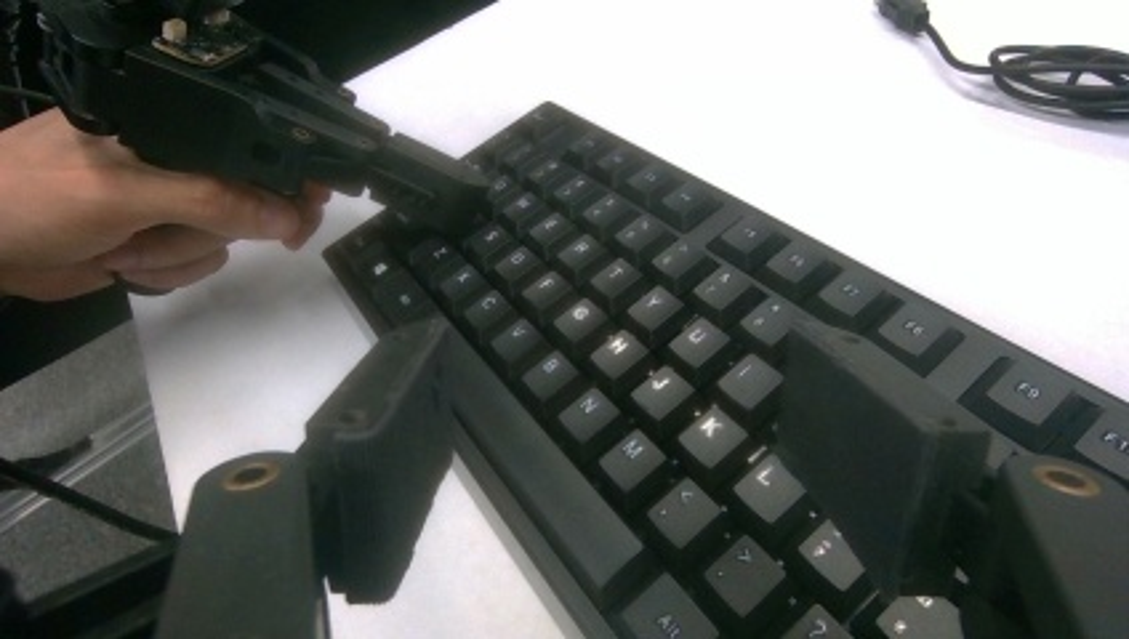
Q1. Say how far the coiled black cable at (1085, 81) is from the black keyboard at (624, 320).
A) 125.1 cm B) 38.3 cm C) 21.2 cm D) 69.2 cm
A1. C

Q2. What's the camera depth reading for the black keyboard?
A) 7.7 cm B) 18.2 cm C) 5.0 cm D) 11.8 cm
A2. B

